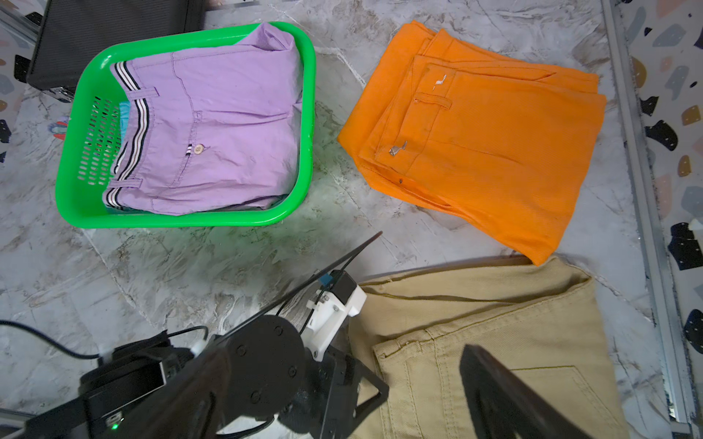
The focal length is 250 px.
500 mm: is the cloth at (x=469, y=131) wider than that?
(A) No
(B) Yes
A
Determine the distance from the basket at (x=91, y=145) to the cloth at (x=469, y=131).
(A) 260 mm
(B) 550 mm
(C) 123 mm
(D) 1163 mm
B
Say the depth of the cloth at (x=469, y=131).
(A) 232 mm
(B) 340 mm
B
